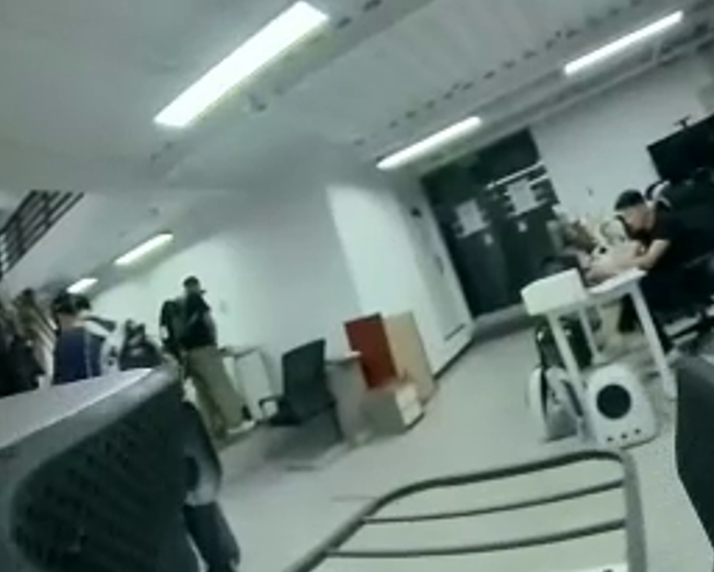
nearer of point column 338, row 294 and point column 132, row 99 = point column 132, row 99
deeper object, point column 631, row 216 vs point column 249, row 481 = point column 249, row 481
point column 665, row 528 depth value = 1.3 m
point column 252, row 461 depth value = 4.1 m
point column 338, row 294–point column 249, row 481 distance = 1.8 m
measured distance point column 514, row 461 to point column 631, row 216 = 1.7 m
